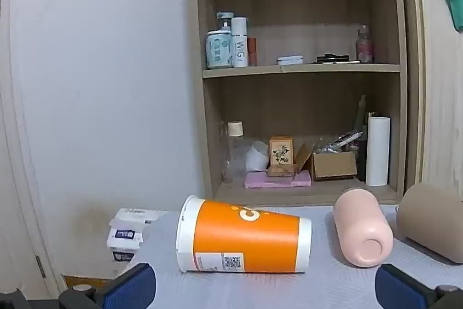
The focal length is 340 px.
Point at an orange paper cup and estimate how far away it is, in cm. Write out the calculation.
Location: (244, 241)
Endpoints: (177, 234), (311, 236)
Span in the image = sqrt((311 - 177)^2 + (236 - 234)^2) = 134 px
True span: about 13.9 cm
Depth = focal length * true span / span in the image = 340 * 13.9 / 134 = 35.3 cm
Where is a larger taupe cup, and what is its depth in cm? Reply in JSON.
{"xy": [441, 230], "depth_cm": 35.4}
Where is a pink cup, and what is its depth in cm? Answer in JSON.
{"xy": [363, 233], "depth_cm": 35.5}
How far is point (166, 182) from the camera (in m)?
1.218
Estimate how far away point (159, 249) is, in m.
0.435
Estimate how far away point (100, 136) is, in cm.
117.6
